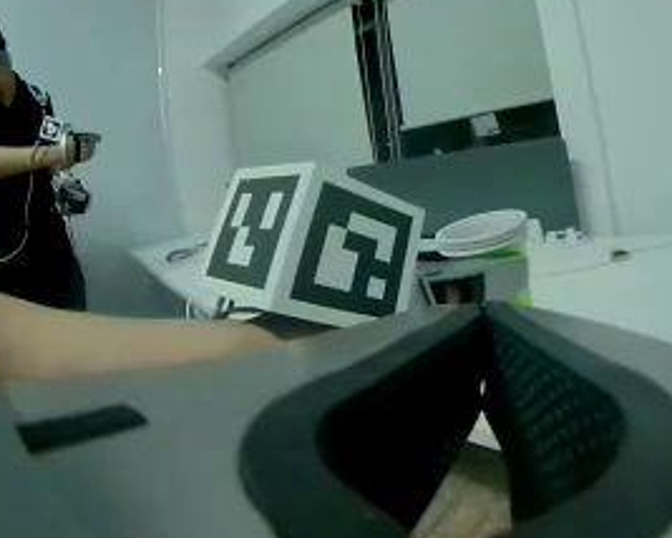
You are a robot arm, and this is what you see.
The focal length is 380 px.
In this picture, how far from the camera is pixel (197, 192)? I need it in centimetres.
Depth: 238.1 centimetres.
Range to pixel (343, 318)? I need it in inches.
The depth is 6.8 inches.
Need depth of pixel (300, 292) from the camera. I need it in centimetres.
Close to 16.6 centimetres.
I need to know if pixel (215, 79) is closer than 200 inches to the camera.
yes
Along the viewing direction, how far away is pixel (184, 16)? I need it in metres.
The camera is 2.110 metres from pixel (184, 16).
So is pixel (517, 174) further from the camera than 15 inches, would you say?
yes
